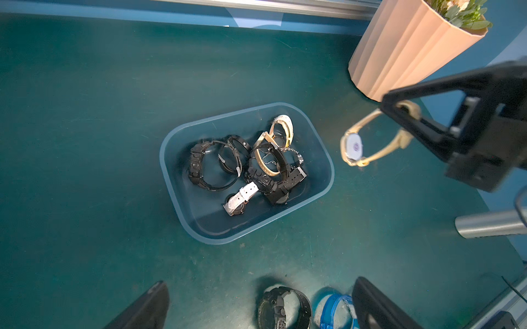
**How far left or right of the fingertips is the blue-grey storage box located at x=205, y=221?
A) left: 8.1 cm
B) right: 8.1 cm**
A

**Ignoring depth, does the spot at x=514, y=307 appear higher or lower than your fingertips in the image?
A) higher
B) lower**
B

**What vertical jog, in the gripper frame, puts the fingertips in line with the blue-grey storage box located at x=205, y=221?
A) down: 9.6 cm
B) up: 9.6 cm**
A

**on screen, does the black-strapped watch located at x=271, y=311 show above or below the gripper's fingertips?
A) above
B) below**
B

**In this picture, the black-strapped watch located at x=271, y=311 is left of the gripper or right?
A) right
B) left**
A

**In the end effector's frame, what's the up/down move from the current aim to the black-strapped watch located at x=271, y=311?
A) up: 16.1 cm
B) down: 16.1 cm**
B

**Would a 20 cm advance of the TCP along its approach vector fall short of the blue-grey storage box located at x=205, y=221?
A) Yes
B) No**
B

